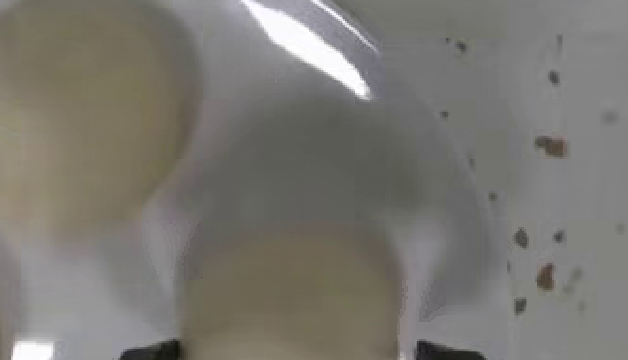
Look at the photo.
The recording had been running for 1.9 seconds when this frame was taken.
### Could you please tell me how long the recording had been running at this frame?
It had been running for 1.9 seconds.

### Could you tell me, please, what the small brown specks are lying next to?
The brown specks are next to the shiny, curved, dish-like item.

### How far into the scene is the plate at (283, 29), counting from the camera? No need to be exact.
24 centimetres

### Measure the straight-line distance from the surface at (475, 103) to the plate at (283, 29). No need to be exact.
9 centimetres

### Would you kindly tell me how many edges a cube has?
Twelve edges

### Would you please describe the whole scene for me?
This is a blurry close-up of pale, rounded objects with a shiny, curved, dish-like item. To the right is a light surface scattered with small brown specks, and dark gripper tips show at the bottom edge.

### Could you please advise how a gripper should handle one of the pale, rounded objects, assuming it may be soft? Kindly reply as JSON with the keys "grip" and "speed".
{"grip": "light and even, without squeezing", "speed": "slow"}

